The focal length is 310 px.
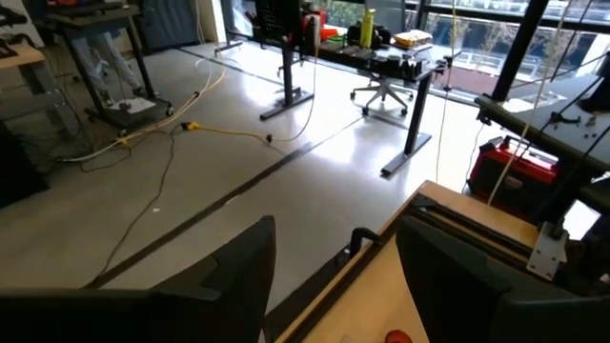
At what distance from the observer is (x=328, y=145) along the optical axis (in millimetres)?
2610

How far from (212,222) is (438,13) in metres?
2.873

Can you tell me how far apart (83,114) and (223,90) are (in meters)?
1.380

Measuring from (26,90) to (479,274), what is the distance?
3.111 metres

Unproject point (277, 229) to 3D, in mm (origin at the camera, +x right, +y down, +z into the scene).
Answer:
(-183, 334, 1886)

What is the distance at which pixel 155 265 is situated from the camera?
1676mm

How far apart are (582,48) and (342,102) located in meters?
2.055

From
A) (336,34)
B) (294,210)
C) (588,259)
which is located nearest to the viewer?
(588,259)

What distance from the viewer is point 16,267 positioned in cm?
165.4

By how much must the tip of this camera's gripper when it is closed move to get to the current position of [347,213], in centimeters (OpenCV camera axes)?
(24.4, 23.4, 187.5)

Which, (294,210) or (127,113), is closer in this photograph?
(294,210)

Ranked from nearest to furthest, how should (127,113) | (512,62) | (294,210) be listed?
1. (512,62)
2. (294,210)
3. (127,113)

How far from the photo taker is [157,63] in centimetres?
424.5

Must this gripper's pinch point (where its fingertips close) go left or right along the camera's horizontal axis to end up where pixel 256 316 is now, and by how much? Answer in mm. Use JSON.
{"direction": "left", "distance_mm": 24}

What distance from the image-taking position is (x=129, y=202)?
207.0cm

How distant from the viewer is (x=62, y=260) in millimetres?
1691

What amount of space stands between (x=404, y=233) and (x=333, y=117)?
2942 mm

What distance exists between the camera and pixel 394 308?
0.623m

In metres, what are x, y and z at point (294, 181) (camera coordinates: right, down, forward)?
(-0.100, 0.051, 2.242)

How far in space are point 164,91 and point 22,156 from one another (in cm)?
170.0

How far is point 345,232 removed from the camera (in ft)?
6.105

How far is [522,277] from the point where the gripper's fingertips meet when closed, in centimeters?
5.8

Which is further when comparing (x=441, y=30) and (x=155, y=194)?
(x=441, y=30)

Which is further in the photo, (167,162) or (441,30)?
(441,30)

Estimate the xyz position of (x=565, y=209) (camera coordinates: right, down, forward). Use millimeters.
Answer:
(742, 100, 877)

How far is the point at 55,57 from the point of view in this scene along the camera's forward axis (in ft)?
11.946

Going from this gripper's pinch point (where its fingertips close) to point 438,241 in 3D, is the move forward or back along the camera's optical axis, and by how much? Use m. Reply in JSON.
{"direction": "back", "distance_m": 0.026}
